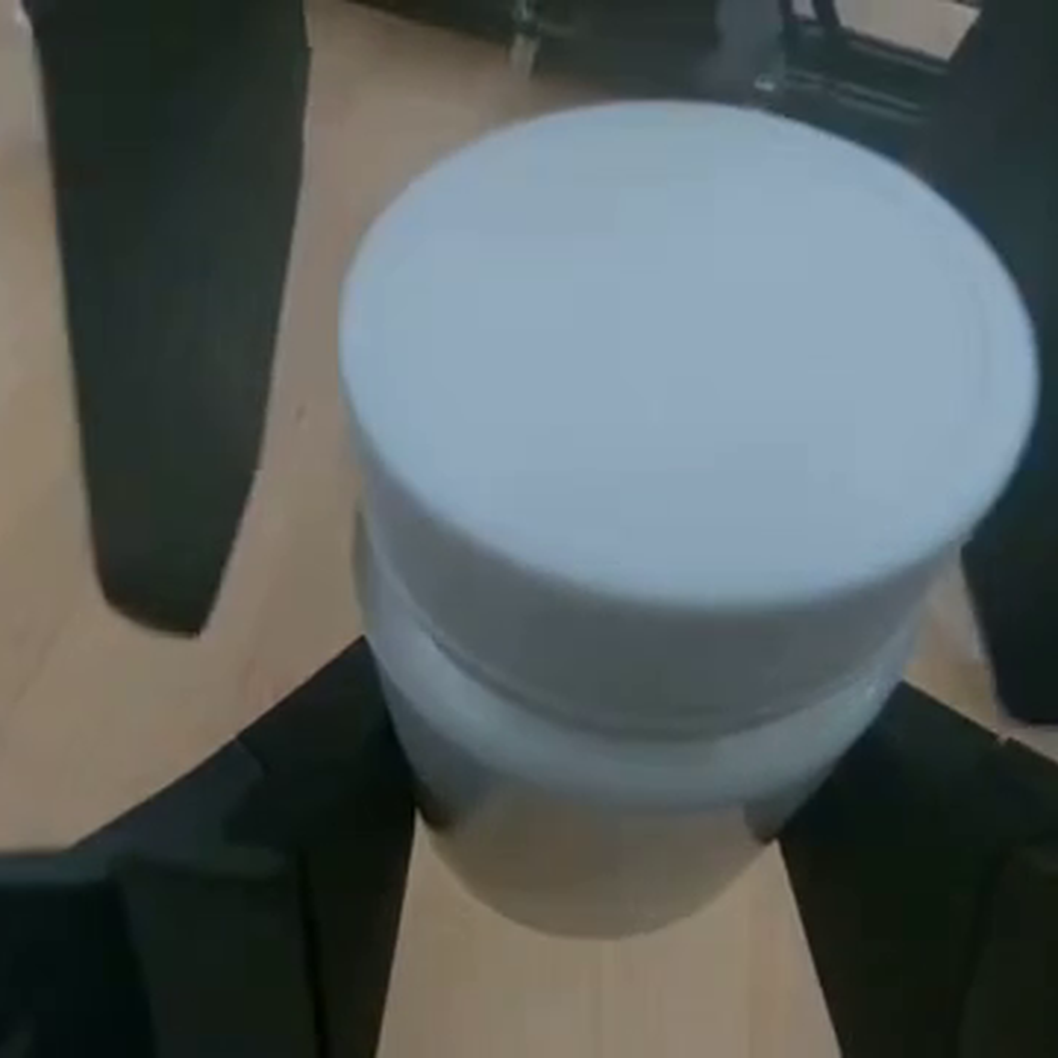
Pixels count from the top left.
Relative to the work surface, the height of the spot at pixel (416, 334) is 197 mm.
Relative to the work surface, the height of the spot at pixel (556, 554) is 197 mm.
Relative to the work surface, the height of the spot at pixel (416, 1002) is 0 mm.
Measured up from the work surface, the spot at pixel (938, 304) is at 203 mm.
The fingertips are 137 mm off the work surface.
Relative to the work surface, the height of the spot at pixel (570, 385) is 198 mm.
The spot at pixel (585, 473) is 198 mm above the work surface.
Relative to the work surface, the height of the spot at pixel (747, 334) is 201 mm.
